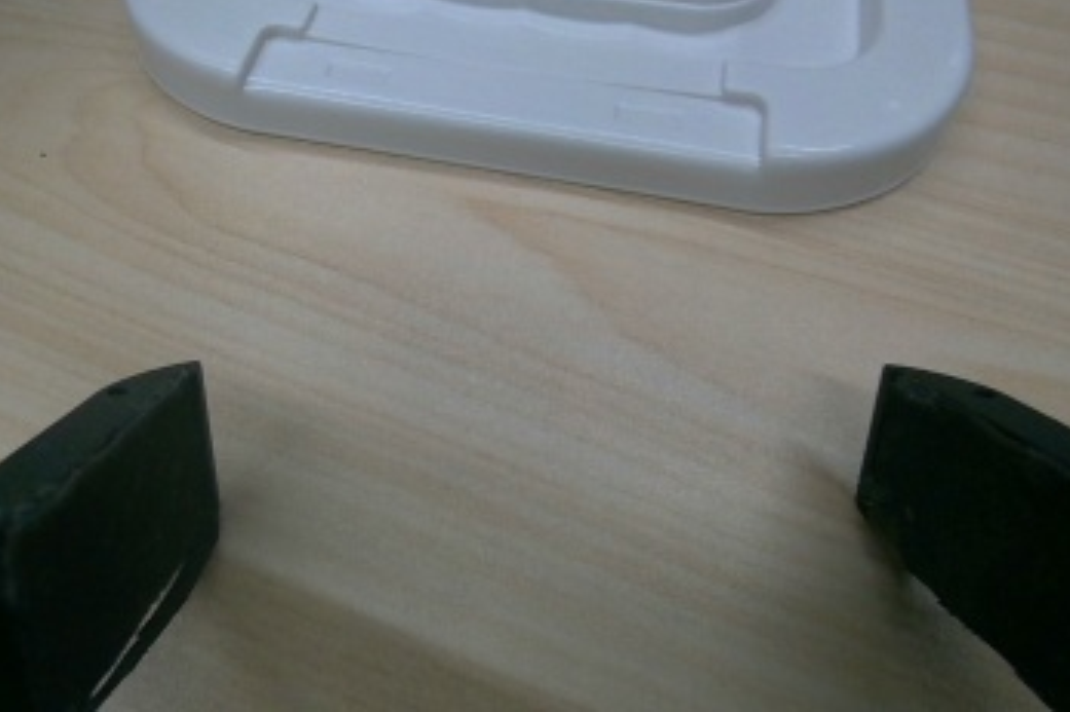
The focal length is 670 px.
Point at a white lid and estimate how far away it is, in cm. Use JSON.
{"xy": [753, 90], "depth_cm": 11.8}
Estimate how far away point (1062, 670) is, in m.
0.060
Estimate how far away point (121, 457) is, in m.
0.065
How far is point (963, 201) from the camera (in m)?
0.122
